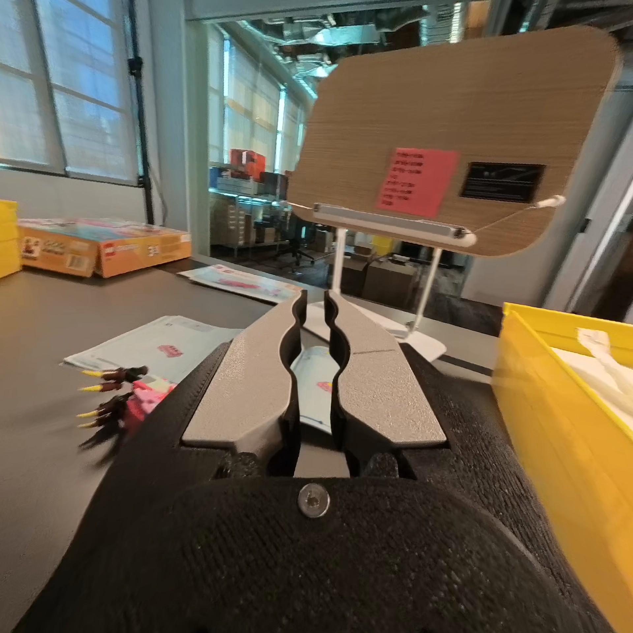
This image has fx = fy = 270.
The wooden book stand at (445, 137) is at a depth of 0.3 m.
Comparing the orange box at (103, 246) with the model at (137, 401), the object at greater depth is the orange box.
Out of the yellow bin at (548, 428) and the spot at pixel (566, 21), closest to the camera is the yellow bin at (548, 428).
